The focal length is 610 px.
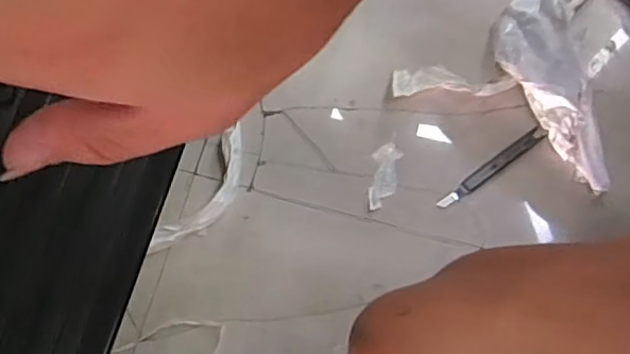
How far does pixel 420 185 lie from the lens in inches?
29.97

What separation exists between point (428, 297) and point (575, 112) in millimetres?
416

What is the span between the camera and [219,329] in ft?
2.352

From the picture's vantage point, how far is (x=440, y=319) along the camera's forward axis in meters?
0.422

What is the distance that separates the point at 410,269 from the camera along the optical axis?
2.409 feet

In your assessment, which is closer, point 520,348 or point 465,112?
point 520,348

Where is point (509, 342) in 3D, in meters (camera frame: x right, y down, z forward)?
(0.128, 0.110, 0.408)

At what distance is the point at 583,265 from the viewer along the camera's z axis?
445 mm

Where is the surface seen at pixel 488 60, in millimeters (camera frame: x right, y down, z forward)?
(223, -151, 800)

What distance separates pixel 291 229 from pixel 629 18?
0.513 m

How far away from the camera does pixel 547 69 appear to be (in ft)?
2.573

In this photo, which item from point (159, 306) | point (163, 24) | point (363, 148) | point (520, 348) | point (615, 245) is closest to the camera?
point (163, 24)

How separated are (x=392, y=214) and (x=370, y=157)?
8.3 centimetres

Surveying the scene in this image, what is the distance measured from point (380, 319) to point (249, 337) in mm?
315

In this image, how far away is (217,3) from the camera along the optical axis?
137mm

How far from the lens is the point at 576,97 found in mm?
750

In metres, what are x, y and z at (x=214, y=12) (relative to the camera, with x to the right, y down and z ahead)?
(-0.023, -0.038, 0.138)

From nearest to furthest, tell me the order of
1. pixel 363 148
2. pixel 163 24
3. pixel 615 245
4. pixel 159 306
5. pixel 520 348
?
pixel 163 24 < pixel 520 348 < pixel 615 245 < pixel 159 306 < pixel 363 148

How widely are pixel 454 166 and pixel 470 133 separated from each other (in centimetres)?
5.1

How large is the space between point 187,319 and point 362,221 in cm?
24.1

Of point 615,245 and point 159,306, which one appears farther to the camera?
point 159,306

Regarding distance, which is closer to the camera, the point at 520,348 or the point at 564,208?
the point at 520,348

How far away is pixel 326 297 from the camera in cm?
72.9
